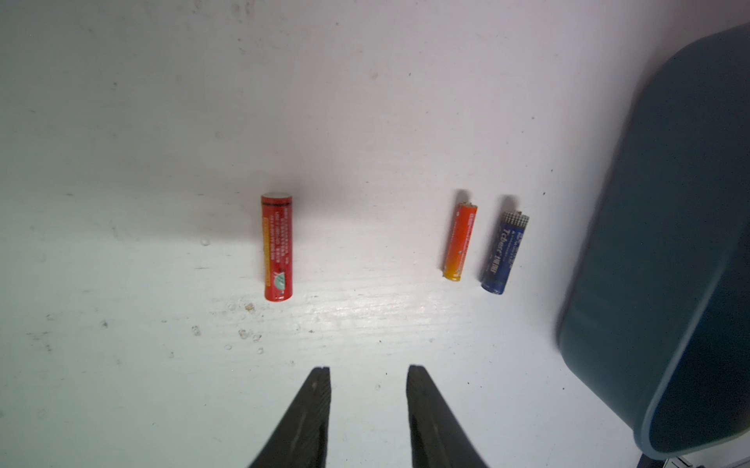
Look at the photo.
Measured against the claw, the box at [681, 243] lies right.
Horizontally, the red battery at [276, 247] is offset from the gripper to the left.
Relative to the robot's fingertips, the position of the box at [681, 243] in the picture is higher.
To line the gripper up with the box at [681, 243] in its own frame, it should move 0.157 m right and 0.023 m up.
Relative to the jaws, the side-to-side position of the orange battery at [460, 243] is 0.050 m right.
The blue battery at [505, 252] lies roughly 0.106 m from the fingertips.
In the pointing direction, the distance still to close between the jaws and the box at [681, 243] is 0.053 m.
